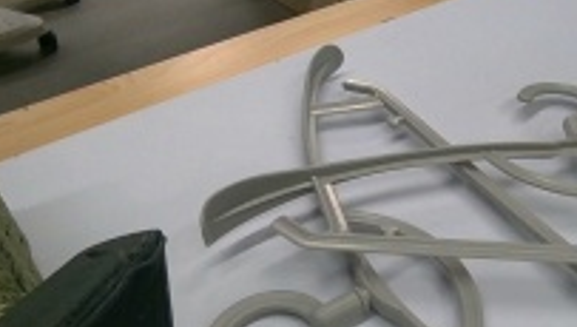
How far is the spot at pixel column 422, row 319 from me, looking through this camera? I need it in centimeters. 28.6 cm
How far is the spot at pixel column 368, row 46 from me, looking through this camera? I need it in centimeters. 51.3 cm
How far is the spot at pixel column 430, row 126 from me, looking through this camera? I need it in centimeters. 41.5 cm
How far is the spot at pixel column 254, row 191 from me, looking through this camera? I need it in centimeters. 35.1 cm
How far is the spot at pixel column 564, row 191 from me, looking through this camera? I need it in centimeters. 34.2 cm
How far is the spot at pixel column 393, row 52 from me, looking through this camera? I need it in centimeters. 50.1 cm
